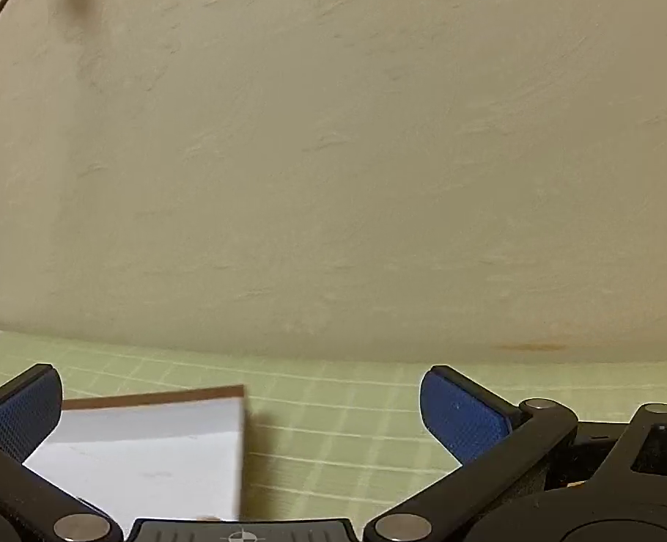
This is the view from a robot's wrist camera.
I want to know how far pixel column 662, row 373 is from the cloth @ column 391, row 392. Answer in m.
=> Close to 0.252 m.
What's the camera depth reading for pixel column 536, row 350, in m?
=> Pixel column 536, row 350 sits about 0.498 m away.
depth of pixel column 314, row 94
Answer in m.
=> 0.463 m or so.
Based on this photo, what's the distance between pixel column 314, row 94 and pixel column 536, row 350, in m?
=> 0.313 m or so.
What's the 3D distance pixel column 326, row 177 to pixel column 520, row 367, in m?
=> Around 0.248 m, point to point.
